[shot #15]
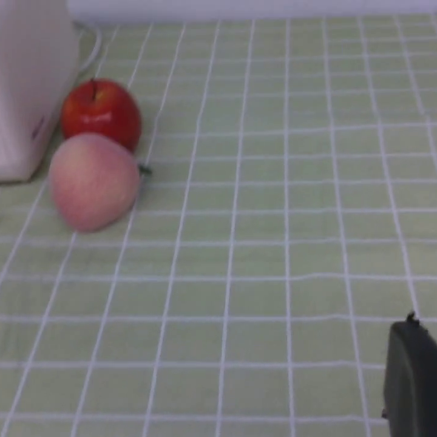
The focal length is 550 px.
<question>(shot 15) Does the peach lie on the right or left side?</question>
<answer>left</answer>
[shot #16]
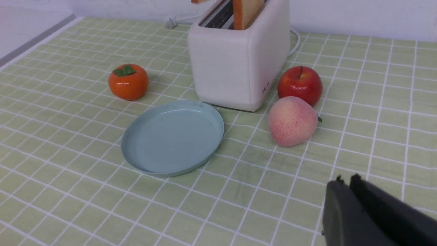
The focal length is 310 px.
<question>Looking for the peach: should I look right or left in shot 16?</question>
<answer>right</answer>
